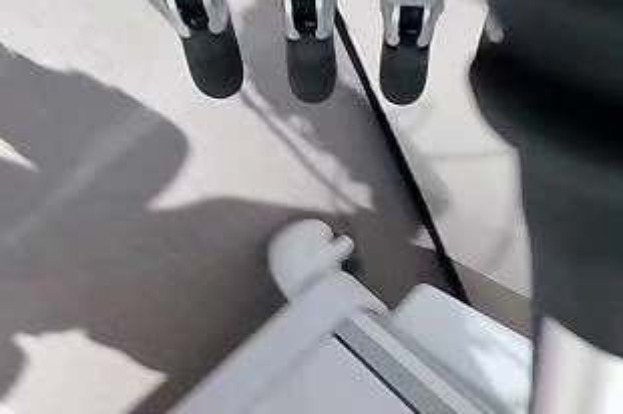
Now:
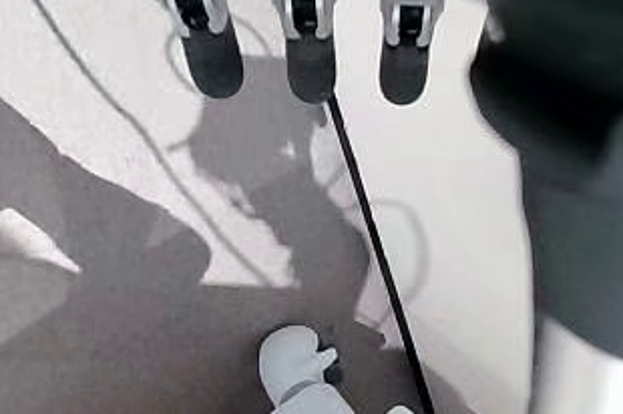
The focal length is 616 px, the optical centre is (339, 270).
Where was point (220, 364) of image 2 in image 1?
[228, 268]
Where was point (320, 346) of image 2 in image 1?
[334, 237]
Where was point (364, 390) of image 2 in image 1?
[385, 280]
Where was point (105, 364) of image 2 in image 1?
[101, 279]
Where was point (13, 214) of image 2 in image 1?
out of view
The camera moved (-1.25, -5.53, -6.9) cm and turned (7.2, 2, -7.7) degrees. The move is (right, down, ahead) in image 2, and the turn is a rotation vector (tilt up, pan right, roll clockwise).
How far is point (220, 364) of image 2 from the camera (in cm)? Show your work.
Match in image 1: (228, 268)
Lens distortion: small
Corrected for the turn = (228, 268) rotated by (-7.2, -2, 7.7) degrees = (201, 329)
Parallax in y = 329 - 364 = -35 px
Pixels from centre = 329 - 270 = 59 px
Depth = (focal length × move down - pixels from centre × move ahead) / parallax = (616 × (-5.53) - 59 × (-6.9)) / (-35) = (-3406.48 - (-407.1)) / (-35) = -2999.38 / (-35) = 85.7 cm
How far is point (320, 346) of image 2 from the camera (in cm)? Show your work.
Match in image 1: (334, 237)
Lens distortion: small
Corrected for the turn = (334, 237) rotated by (-7.2, -2, 7.7) degrees = (312, 312)
Parallax in y = 312 - 346 = -34 px
Pixels from centre = 312 - 270 = 42 px
Depth = (focal length × move down - pixels from centre × move ahead) / parallax = (616 × (-5.53) - 42 × (-6.9)) / (-34) = (-3406.48 - (-289.8)) / (-34) = -3116.68 / (-34) = 91.7 cm
